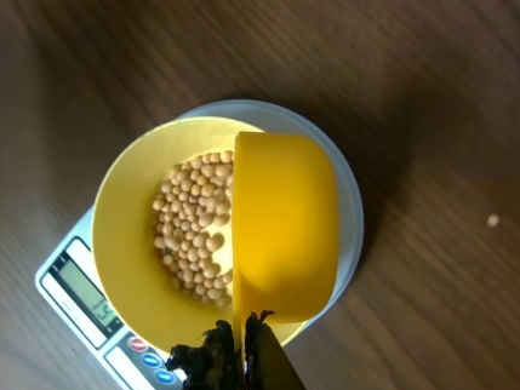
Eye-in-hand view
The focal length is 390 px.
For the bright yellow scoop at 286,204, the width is 33 millimeters.
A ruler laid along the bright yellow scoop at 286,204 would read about 58 millimeters.
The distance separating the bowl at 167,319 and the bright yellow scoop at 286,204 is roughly 125 millimeters.
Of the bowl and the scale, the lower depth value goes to the bowl.
